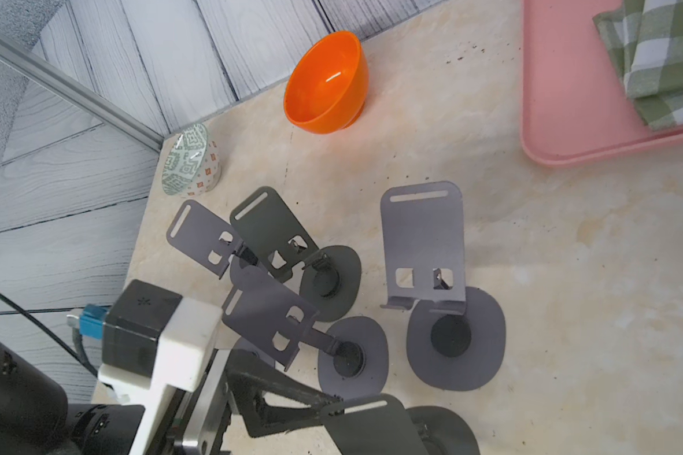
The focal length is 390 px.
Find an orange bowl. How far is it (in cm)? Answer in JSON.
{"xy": [322, 74], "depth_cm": 47.9}
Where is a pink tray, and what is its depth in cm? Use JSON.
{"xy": [581, 122], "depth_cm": 31.1}
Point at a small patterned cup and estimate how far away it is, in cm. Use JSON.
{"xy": [191, 170], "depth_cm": 60.8}
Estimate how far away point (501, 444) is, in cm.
28.8
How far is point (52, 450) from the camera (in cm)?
20.2
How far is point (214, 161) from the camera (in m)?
0.601
